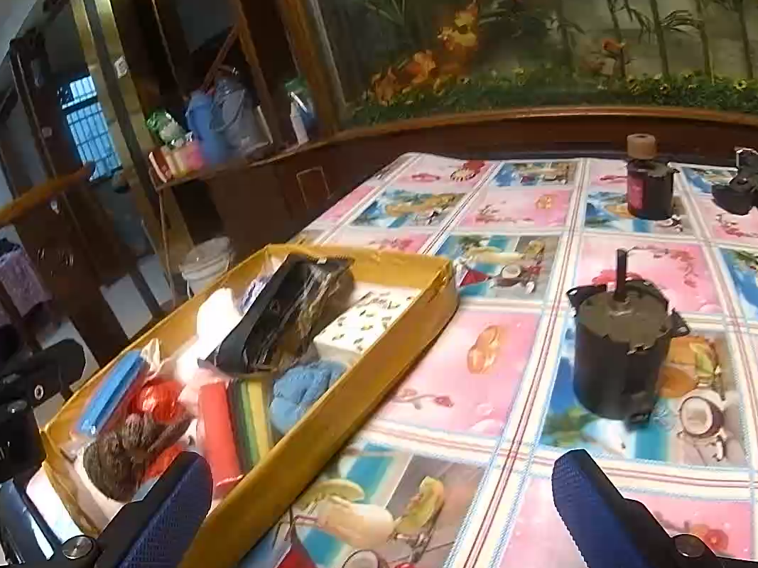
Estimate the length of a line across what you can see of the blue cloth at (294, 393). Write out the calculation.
Actual span: about 5.4 cm
Endpoints: (270, 420), (324, 361)
Apparent span = sqrt((324 - 270)^2 + (420 - 361)^2) = 80 px
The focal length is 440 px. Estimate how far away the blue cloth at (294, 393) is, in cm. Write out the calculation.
Depth = focal length * actual span / apparent span = 440 * 5.4 / 80 = 29.7 cm
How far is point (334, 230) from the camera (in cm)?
59.2
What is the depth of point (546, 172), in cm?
63.4
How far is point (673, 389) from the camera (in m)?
0.246
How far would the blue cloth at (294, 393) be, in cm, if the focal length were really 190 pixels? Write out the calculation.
Depth = focal length * actual span / apparent span = 190 * 5.4 / 80 = 12.8 cm
